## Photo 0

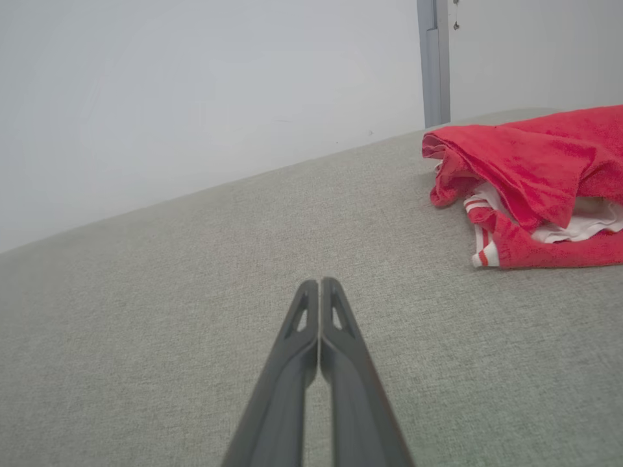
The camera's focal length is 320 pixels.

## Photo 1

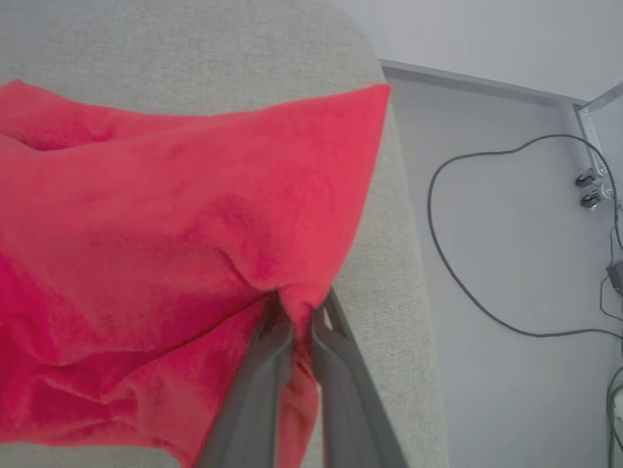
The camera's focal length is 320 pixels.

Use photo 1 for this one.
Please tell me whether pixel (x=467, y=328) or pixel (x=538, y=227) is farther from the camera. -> Pixel (x=538, y=227).
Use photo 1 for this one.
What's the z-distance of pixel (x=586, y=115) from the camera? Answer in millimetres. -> Roughly 827 mm.
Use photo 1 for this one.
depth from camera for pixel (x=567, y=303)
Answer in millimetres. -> Roughly 709 mm.
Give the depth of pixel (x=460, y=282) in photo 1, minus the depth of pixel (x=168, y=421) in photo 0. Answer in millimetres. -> 458 mm.
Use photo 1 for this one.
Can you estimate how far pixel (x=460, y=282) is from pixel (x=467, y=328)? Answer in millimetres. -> Roughly 89 mm.
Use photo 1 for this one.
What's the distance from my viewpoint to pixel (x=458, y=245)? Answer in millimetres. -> Roughly 663 mm.
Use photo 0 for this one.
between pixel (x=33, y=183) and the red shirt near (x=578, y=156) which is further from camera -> Pixel (x=33, y=183).
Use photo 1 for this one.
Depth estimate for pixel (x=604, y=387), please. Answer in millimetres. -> Roughly 685 mm.
